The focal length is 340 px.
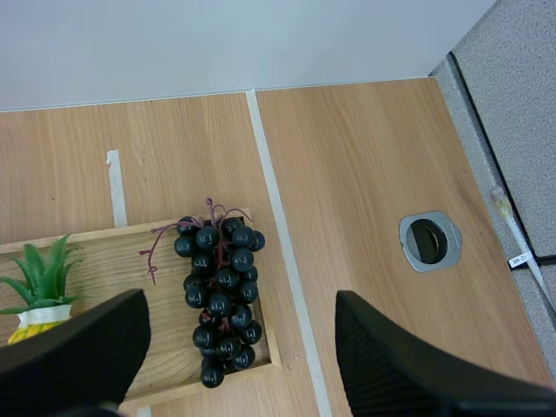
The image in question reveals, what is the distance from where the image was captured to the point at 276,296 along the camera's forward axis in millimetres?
352

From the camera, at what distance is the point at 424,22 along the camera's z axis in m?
0.366

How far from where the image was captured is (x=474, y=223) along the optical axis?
1.379 feet

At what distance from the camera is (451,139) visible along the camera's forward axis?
0.448 m

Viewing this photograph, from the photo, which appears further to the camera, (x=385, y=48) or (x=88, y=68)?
(x=385, y=48)

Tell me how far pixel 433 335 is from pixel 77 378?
37.9 cm

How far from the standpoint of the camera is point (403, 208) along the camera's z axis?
40.7cm

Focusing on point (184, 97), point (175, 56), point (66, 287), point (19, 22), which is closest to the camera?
point (19, 22)

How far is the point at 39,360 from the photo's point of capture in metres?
0.066

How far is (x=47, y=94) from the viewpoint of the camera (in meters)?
0.345

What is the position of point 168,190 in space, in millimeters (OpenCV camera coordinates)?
(-120, -23, 362)

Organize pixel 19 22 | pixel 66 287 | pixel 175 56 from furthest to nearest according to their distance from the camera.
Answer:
pixel 175 56, pixel 66 287, pixel 19 22

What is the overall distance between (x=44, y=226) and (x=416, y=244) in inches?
15.81

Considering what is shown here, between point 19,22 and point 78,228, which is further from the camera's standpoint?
point 78,228

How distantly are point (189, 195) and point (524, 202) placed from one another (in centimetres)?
37.6

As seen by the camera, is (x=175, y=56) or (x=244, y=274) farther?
(x=175, y=56)

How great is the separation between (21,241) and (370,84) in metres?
0.440

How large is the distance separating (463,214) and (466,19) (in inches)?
8.93

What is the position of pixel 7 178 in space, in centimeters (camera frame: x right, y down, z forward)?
(-27.5, -3.4, 33.6)

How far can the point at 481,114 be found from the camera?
1.353ft

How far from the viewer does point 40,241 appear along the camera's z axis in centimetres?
30.4

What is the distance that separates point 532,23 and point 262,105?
29.1 cm

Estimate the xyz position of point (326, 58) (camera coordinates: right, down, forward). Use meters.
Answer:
(0.054, -0.178, 0.390)
